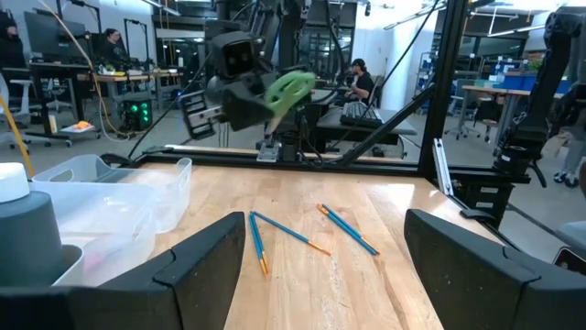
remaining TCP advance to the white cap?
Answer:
approx. 3.9 in
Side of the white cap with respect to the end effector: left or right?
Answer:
left
